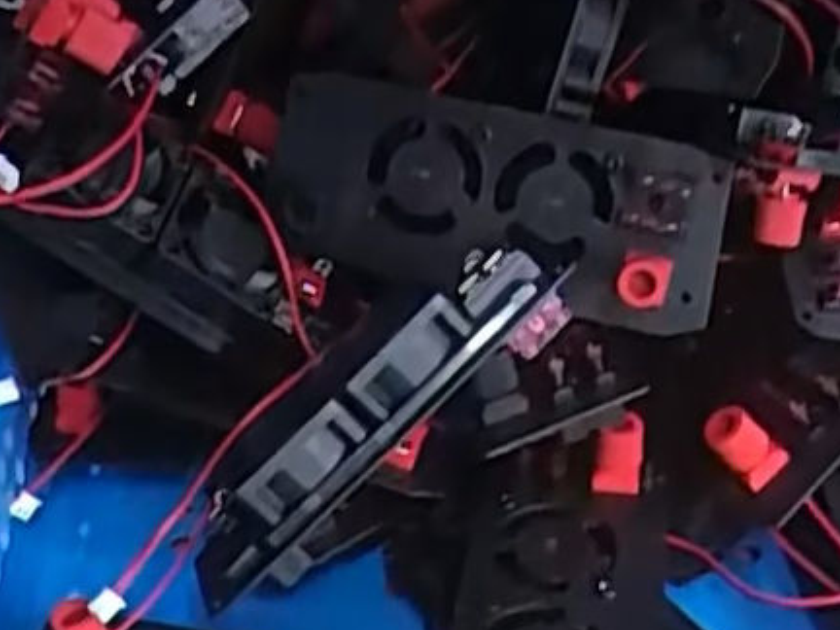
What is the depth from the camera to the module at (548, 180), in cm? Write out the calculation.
Edge pixels: (272, 157), (721, 249)
Real size parallel to the image plane ≈ 13.9 cm
Size in pixels = √((721 - 272)² + (249 - 157)²) = 458 px
Focal length ≈ 1300 px
Distance from the camera = focal length × real size / size in pixels = 1300 × 13.9 / 458 = 39.5 cm
